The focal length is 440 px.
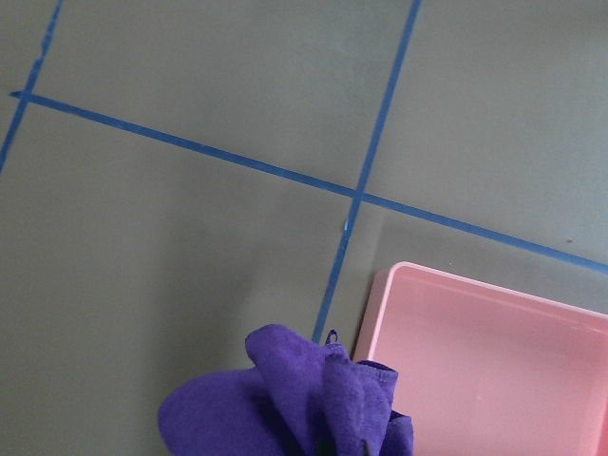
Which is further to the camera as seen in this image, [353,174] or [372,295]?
[353,174]

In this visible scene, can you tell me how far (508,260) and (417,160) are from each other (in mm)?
160

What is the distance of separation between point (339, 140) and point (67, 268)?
0.34m

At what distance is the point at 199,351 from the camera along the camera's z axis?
0.49 meters

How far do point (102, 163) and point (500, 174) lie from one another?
46.6 cm

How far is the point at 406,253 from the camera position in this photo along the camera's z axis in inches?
20.14

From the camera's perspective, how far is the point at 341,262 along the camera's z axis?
0.51 m

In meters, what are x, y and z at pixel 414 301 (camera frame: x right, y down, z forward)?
(0.126, 0.086, 0.505)

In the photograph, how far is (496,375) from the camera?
499 millimetres

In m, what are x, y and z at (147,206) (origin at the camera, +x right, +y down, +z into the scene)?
(-0.179, -0.023, 0.501)

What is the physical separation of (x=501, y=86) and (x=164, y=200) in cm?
42.4

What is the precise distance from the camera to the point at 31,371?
0.48 meters

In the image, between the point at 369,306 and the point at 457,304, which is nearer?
the point at 369,306

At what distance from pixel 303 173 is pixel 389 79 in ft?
0.51

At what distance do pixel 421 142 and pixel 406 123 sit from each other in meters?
0.03

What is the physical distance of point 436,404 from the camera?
1.616ft

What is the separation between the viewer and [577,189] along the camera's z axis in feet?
1.74

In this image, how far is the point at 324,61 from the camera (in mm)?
525

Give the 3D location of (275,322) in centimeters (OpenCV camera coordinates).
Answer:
(-3.4, 10.9, 49.8)

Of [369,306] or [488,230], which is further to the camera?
[488,230]

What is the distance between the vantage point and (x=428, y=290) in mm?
507
